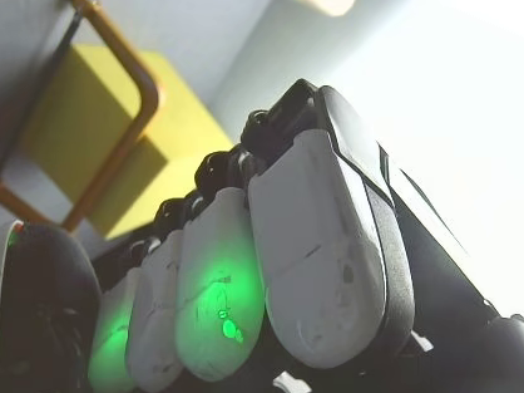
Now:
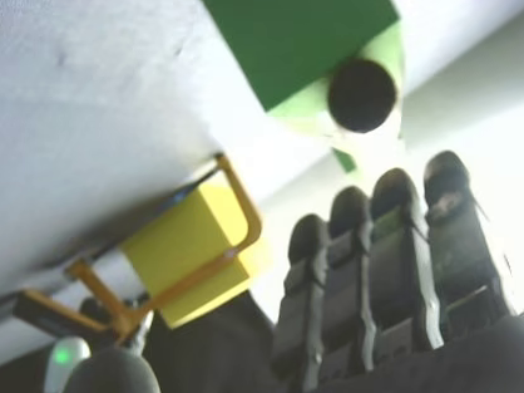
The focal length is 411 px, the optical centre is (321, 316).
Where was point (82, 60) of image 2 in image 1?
out of view
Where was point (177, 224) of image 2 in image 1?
[70, 108]
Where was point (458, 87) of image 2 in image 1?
out of view
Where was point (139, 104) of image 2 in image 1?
out of view
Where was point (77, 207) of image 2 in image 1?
out of view
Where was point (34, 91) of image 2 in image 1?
out of view
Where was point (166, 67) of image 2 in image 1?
out of view
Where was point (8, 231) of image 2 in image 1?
out of view
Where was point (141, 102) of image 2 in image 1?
out of view
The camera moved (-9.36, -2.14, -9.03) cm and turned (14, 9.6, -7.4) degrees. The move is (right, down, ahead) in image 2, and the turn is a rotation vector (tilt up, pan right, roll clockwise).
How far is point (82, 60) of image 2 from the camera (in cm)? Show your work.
In image 1: out of view, so can't triangulate
Depth by eye ≈ 17.7 cm
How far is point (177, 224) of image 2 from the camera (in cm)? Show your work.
In image 1: (70, 108)
Lens distortion: small
Corrected for the turn = (70, 108) rotated by (-14, -9.6, 7.4) degrees = (21, 172)
Shift in x = 21 - 177 = -156 px
Pixels from centre = 21 - 321 = -300 px
Depth = (focal length · move right - pixels from centre · move ahead) / shift = (411 · (-9.36) - (-300) · (-9.03)) / (-156) = (-3846.96 - 2709) / (-156) = -6555.96 / (-156) = 42.0 cm
